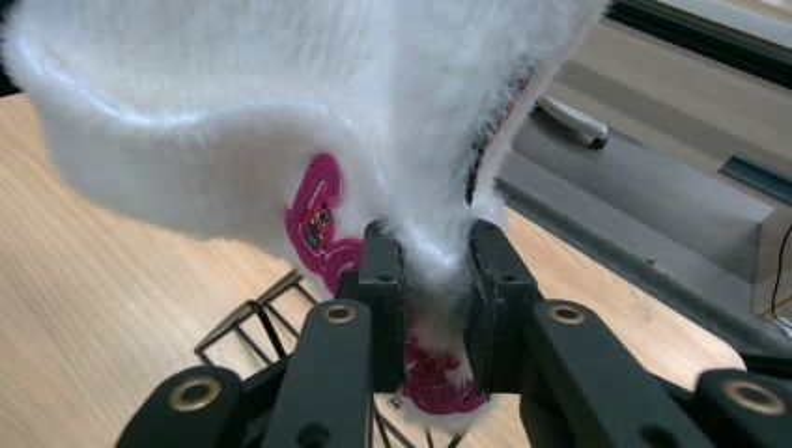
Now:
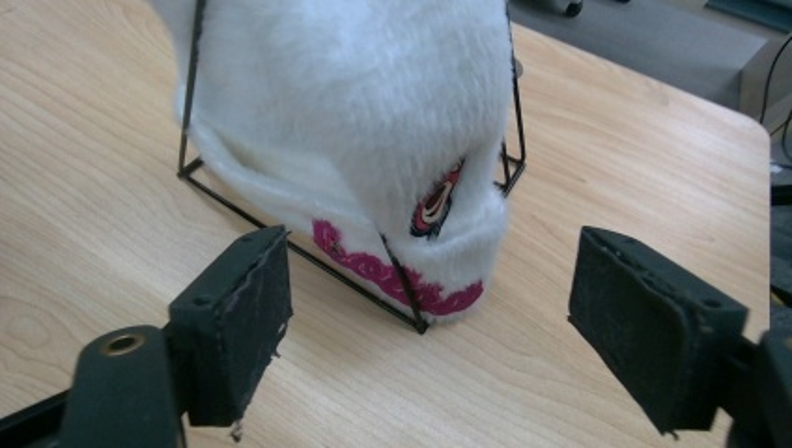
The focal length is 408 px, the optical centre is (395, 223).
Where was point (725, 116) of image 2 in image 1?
[705, 340]
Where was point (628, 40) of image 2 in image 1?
[649, 178]
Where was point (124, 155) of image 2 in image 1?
[154, 322]
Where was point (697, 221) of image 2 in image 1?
out of view
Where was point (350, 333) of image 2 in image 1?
out of view
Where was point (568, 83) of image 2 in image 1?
[559, 286]
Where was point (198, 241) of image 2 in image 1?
hidden
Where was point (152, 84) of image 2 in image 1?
[193, 249]
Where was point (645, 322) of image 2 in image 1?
on the gripper
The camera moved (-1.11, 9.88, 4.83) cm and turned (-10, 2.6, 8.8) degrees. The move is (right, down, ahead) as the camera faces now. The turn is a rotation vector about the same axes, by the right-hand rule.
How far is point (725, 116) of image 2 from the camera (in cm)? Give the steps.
Same point in image 1: (705, 340)
Lens distortion: small
With the camera's turn undone = (705, 340) rotated by (10, -2.6, -8.8) degrees = (678, 220)
Shift in y = 220 - 116 = 104 px
Pixels from centre = 220 - 223 = -3 px
Depth = (focal length * move down - pixels from centre * move ahead) / shift = (408 * 9.88 - (-3) * 4.83) / 104 = (4031.04 - (-14.49)) / 104 = 4045.53 / 104 = 38.9 cm
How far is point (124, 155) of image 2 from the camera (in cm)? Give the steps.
Same point in image 1: (154, 322)
Lens distortion: small
With the camera's turn undone = (154, 322) rotated by (10, -2.6, -8.8) degrees = (150, 287)
Shift in y = 287 - 155 = 132 px
Pixels from centre = 287 - 223 = 64 px
Depth = (focal length * move down - pixels from centre * move ahead) / shift = (408 * 9.88 - 64 * 4.83) / 132 = (4031.04 - 309.12) / 132 = 3721.92 / 132 = 28.2 cm
